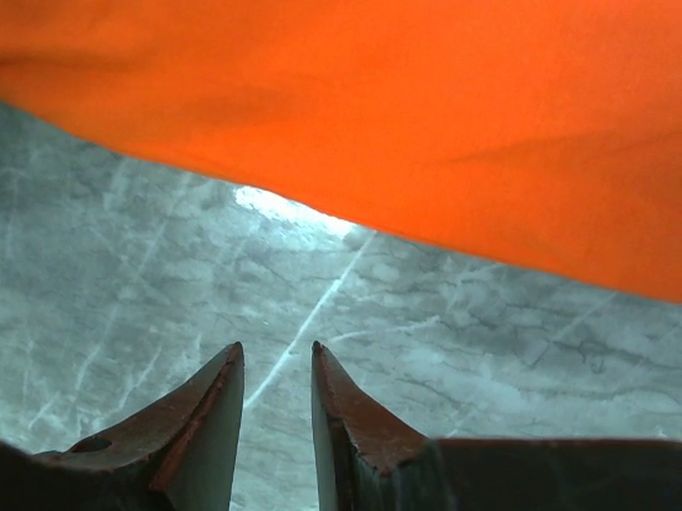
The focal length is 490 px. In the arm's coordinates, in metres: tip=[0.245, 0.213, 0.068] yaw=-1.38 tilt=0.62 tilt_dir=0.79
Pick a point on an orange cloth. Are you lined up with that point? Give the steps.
Orange cloth: pixel (500, 130)
Where the gripper would land if it went straight down: (334, 293)
Gap right in the picture ~ 0.054 m
Gap up in the picture ~ 0.064 m
Picture right, in the arm's axes = (cos(yaw), sin(yaw)) = (cos(-1.38), sin(-1.38)) = (0.190, -0.982)
Picture up, in the arm's axes = (-sin(yaw), cos(yaw)) = (0.982, 0.190)
Move = gap right * picture right + gap up * picture up = 0.054 * (0.190, -0.982) + 0.064 * (0.982, 0.190) = (0.073, -0.041) m
Goal = tip + move = (0.245, 0.213) + (0.073, -0.041) = (0.318, 0.172) m
Length of the move = sqrt(0.073**2 + (-0.041)**2) = 0.084 m
Lined up (within 0.02 m)? 0.084 >= 0.02, so no
